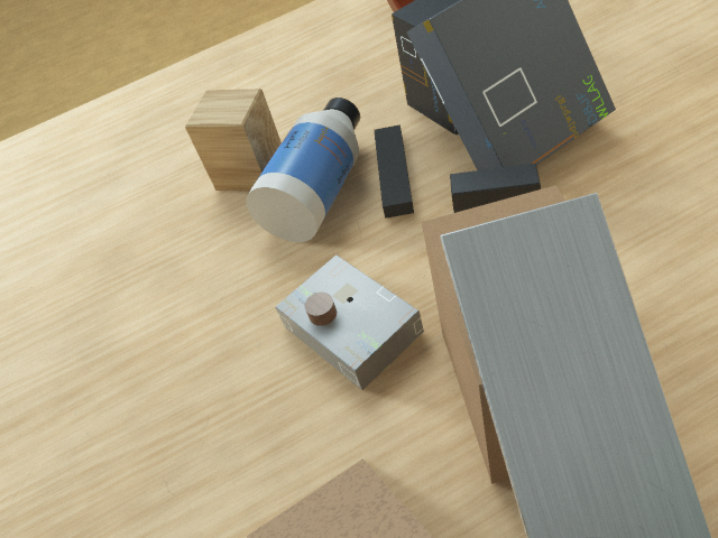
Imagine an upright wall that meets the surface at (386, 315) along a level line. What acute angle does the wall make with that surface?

90°

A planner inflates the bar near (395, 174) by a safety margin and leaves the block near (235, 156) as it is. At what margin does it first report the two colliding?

0.078 m

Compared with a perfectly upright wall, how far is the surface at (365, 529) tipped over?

48°

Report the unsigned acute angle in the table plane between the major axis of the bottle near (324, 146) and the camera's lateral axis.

68°

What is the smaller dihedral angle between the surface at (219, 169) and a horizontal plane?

90°

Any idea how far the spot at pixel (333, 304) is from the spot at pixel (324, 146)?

0.134 m

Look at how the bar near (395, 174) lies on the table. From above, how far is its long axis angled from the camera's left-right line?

87°

